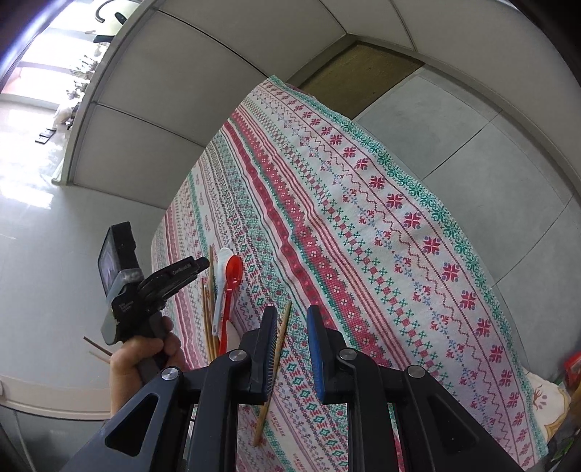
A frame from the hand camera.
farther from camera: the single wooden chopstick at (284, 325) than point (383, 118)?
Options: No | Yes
No
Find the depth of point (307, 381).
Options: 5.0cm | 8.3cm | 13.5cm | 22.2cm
22.2cm
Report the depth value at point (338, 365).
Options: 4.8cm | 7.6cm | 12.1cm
7.6cm
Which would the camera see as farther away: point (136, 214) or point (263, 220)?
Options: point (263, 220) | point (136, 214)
point (136, 214)
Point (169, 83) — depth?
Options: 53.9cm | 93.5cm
53.9cm
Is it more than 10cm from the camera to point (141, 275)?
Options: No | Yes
Yes
